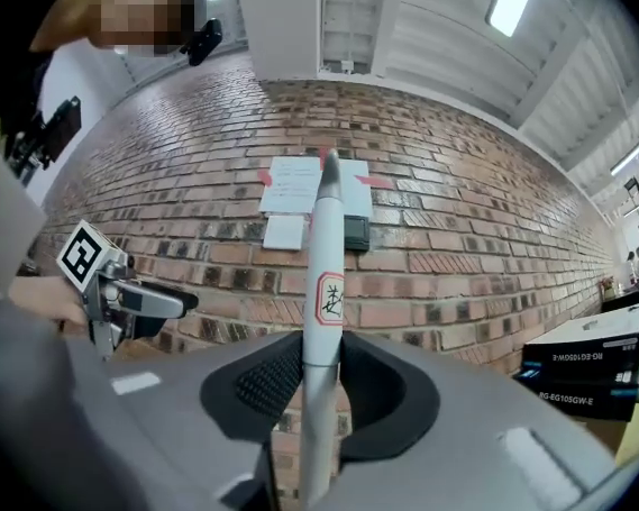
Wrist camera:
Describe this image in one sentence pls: A gripper holds a white pen with a gray tip upright in front of a brick surface with papers on it, while another gripper with a black-and-white marker is at the left.
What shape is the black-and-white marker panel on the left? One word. Square
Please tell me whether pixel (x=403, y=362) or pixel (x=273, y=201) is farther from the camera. pixel (x=273, y=201)
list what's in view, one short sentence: A white pen, black gripper fingers, a brick surface, papers, red tape, a second gripper with a square marker, a black box and ceiling lights.
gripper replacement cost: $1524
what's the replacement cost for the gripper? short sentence The gripper replacement cost is $1524.
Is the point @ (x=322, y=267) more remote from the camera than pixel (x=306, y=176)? no
